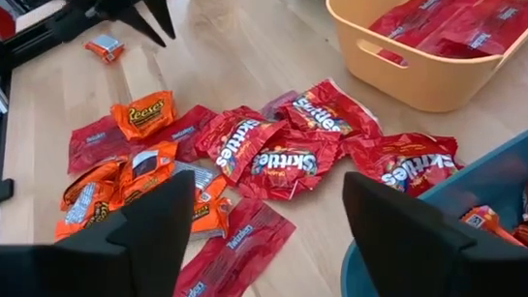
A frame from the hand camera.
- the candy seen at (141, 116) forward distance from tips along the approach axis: 9.3 in
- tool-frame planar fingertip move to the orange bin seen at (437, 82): right by 5.3 in, then up by 0.2 in
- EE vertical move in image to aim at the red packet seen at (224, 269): down
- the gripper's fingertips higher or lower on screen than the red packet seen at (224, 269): higher
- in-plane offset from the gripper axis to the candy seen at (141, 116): left by 4.8 in, then down by 2.2 in
